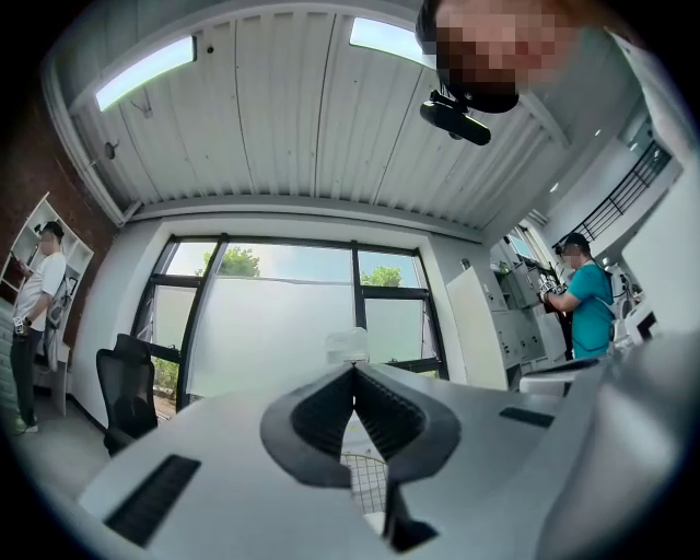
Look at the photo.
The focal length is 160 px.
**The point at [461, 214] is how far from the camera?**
1973mm

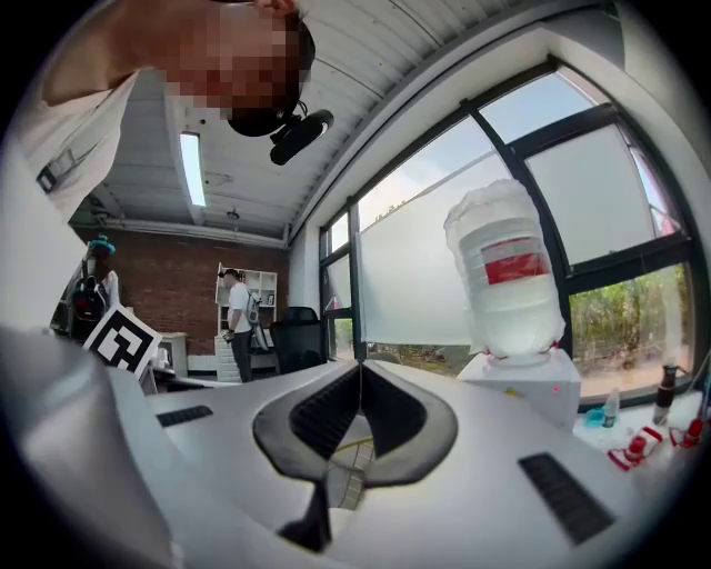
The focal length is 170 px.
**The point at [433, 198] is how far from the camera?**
1182mm

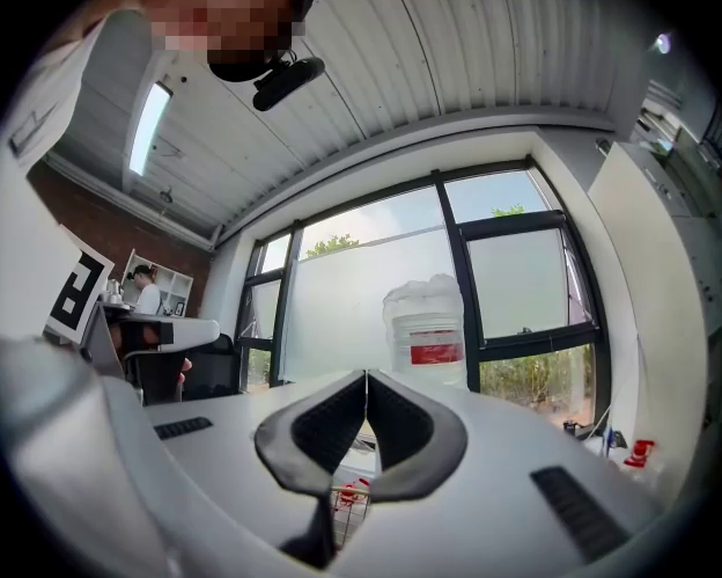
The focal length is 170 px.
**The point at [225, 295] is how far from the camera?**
1976mm

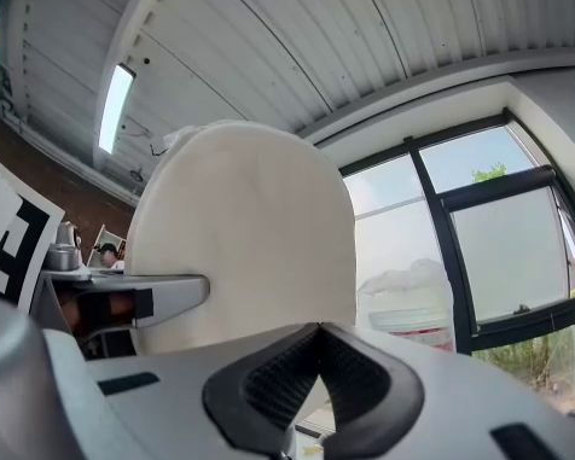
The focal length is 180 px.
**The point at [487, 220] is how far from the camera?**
678mm

